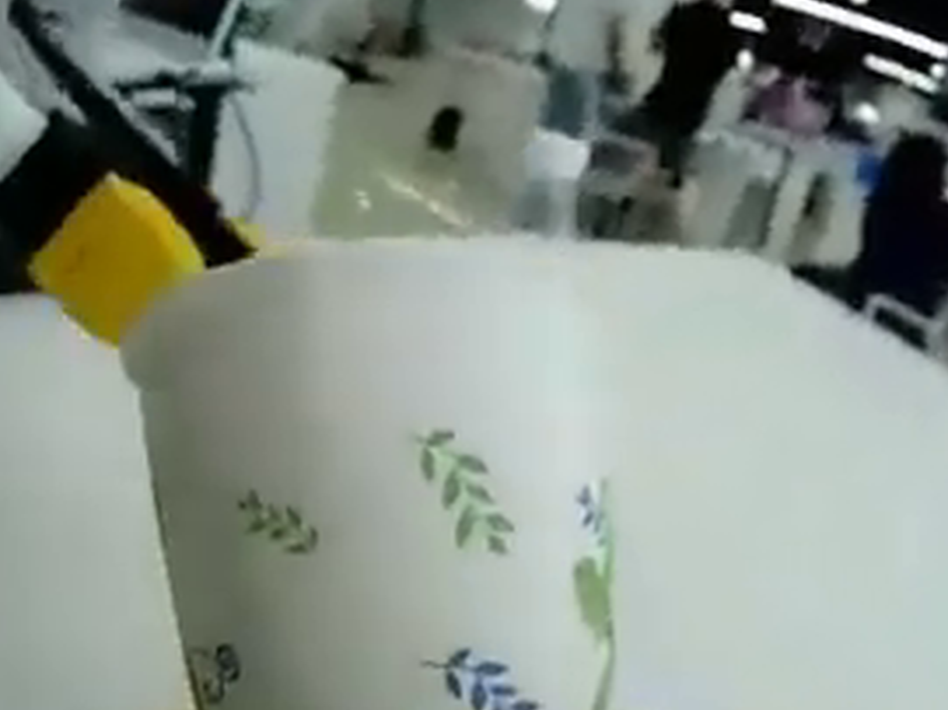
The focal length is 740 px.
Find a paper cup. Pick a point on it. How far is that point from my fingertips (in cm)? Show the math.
Where the fingertips would meet: at (476, 708), depth ≈ 12.8 cm
Paper cup: at (372, 417), depth ≈ 7.5 cm
Forward = object depth - fingertip depth = 7.5 - 12.8 = -5.3 cm
Right of the fingertips ≈ -1.6 cm
Down from the fingertips ≈ -5.4 cm
Total distance = sqrt(forward^2 + right^2 + down^2) = sqrt((-5.3)^2 + (-1.6)^2 + (-5.4)^2) = 7.7 cm
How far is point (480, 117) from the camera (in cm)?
430.4
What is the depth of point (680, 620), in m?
0.326
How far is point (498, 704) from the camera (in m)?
0.075
